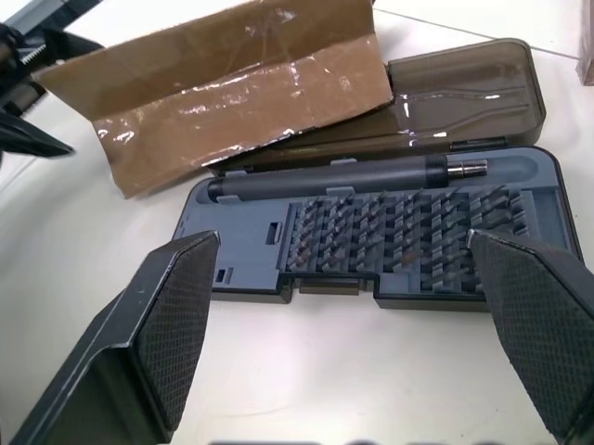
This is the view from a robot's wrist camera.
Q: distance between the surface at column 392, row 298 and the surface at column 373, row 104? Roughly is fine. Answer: I get 13 centimetres.
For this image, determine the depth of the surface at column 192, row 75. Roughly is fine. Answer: 24 centimetres, roughly.
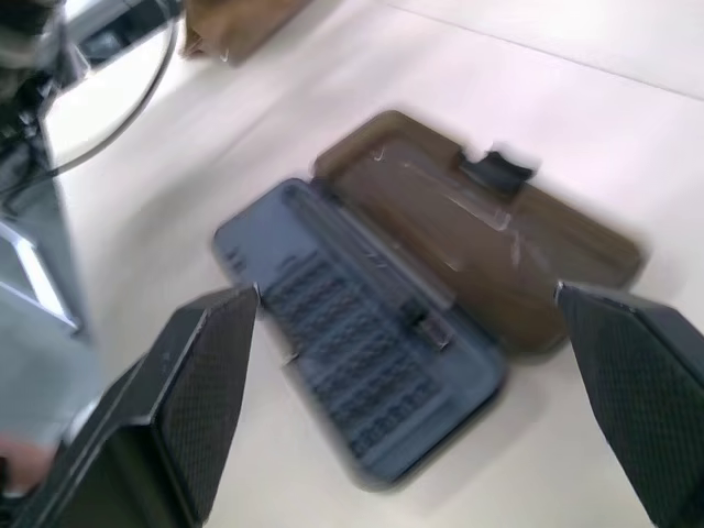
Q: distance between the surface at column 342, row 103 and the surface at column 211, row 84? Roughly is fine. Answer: I get 18 centimetres.
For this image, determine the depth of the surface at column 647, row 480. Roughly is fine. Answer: 7 centimetres, roughly.
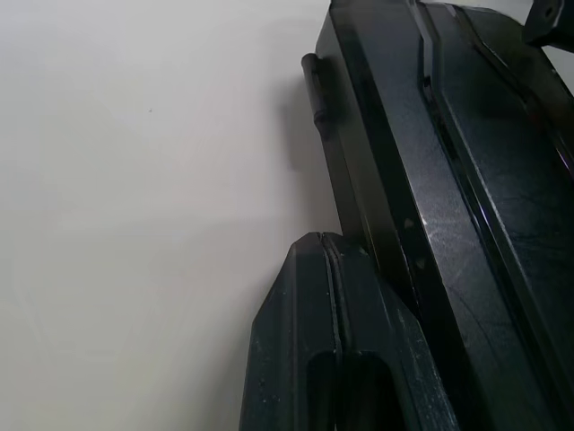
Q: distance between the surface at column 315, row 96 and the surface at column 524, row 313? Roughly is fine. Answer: I get 8 centimetres.
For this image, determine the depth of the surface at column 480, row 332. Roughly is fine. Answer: 6 centimetres, roughly.
